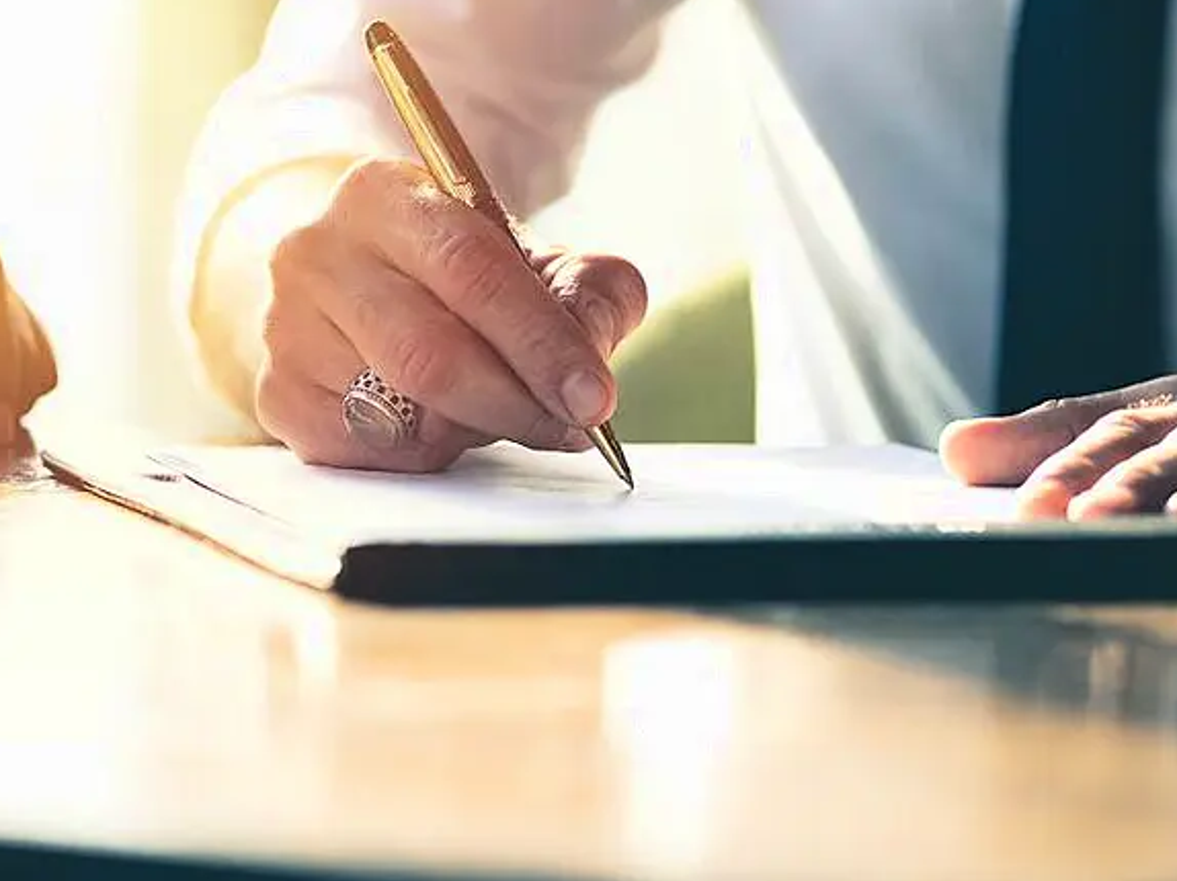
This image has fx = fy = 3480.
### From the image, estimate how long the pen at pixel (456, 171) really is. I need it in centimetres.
15

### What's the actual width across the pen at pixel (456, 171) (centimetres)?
1

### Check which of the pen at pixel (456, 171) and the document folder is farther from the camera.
pen

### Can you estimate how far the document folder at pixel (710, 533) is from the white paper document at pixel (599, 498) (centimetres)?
11

